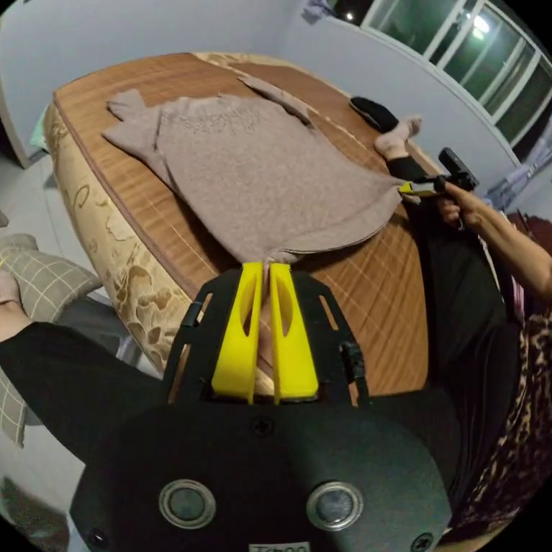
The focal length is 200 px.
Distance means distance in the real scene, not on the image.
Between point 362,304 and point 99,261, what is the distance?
0.550m

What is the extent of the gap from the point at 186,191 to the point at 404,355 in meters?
0.609

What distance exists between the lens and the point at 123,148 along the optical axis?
0.351 metres

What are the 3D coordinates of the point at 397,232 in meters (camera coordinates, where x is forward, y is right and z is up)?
(0.582, 0.394, 0.135)

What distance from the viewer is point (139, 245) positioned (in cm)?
30.0

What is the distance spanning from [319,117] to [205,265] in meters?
0.874

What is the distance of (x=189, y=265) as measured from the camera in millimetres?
317

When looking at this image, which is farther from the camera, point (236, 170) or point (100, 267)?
point (236, 170)

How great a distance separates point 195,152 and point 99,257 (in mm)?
316

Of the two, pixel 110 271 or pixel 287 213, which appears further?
pixel 287 213

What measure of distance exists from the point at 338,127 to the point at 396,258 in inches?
27.07

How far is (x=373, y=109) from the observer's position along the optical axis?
964 mm

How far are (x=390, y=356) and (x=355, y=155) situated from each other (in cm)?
72.3

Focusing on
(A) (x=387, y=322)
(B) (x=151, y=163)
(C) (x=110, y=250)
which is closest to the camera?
(C) (x=110, y=250)

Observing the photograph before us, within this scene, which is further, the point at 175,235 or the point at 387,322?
the point at 387,322

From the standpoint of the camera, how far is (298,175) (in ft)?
1.489

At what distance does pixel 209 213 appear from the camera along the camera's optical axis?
34.4cm

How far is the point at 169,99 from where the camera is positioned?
0.494 meters

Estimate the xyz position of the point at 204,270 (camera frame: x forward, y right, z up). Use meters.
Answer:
(0.325, -0.119, 0.009)

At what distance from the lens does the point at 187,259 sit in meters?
0.320

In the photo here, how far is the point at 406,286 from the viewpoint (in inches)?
19.89

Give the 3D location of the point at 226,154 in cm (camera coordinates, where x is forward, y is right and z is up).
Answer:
(42.3, -11.5, 29.1)

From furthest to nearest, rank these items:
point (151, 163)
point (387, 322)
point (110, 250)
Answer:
point (387, 322) → point (151, 163) → point (110, 250)
